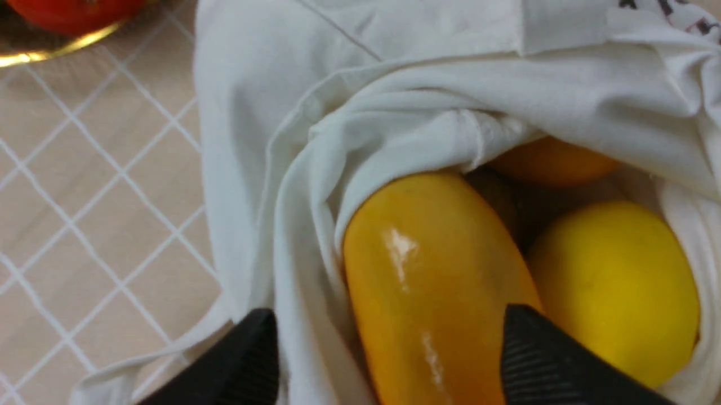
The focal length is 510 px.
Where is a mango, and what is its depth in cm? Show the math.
Pixel: (428, 269)
Edge pixels: (355, 315), (528, 272)
Size in pixels = √((528 - 355)² + (315 - 272)²) = 178 px
Real size ≈ 6.2 cm
Distance from the camera = focal length · real size / size in pixels = 510 · 6.2 / 178 = 17.8 cm
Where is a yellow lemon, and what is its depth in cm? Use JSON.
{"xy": [614, 286], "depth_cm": 18.2}
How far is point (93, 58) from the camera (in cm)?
26.3
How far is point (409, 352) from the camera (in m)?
0.17
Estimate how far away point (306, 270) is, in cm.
18.7
